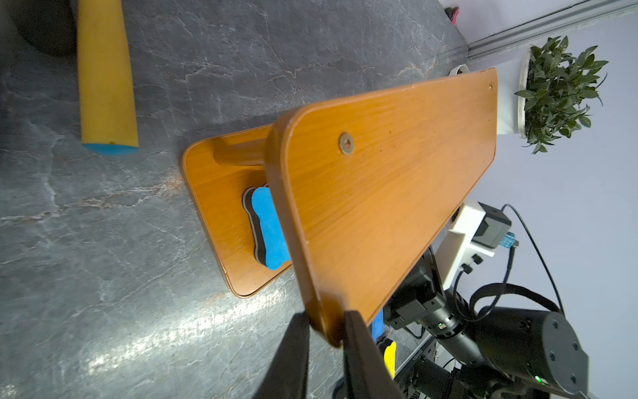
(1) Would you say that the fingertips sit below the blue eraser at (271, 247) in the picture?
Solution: Yes.
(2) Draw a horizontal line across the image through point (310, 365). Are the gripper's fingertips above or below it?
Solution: In the image, the gripper's fingertips are above point (310, 365).
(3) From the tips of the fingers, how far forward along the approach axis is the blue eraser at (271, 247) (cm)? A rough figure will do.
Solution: The blue eraser at (271, 247) is 9 cm ahead.
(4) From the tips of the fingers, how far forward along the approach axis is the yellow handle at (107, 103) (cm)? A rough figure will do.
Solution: The yellow handle at (107, 103) is 7 cm ahead.
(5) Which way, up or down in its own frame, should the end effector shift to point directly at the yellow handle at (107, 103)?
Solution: Move the gripper up.
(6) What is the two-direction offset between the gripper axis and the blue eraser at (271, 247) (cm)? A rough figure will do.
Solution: Move 4 cm left and 4 cm down.
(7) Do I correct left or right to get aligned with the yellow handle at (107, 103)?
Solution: The yellow handle at (107, 103)? left.
